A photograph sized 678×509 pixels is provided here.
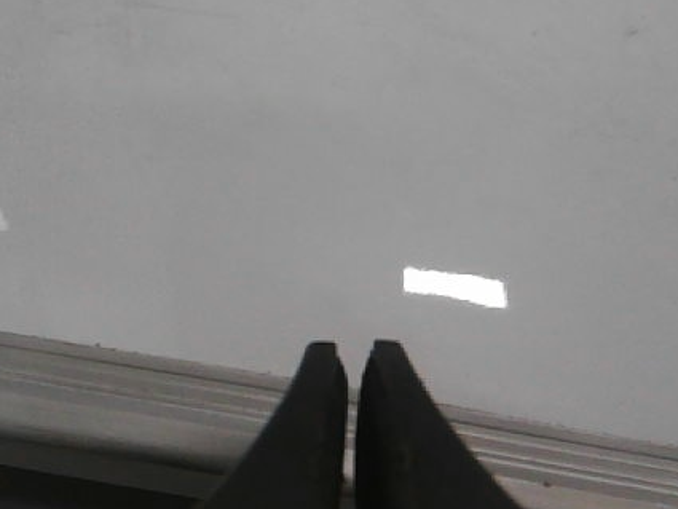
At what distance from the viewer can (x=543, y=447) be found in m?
0.171

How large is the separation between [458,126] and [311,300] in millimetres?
49

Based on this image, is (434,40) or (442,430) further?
(434,40)

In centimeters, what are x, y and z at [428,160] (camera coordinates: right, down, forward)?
(1.9, -2.0, 16.9)

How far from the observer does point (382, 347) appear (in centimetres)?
11.0

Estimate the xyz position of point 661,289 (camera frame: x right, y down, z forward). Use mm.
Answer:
(69, 7, 169)

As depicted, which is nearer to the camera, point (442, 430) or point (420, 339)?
point (442, 430)

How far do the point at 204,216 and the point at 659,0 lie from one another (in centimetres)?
10.9

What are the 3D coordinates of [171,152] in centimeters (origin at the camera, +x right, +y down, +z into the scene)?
(-3.6, -2.2, 17.0)

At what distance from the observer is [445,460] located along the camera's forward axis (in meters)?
0.084

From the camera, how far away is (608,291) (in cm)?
16.9

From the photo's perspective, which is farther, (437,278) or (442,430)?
(437,278)

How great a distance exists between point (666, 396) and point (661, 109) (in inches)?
2.41

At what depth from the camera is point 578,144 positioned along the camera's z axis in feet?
0.550

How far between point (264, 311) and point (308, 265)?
0.045ft

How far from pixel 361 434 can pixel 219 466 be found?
0.228 ft

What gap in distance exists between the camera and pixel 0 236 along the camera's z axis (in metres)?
0.172

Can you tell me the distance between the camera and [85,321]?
173 mm

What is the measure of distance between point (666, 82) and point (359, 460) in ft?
0.362

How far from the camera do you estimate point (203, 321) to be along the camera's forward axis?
0.565 ft

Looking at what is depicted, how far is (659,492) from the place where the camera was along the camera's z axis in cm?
17.0
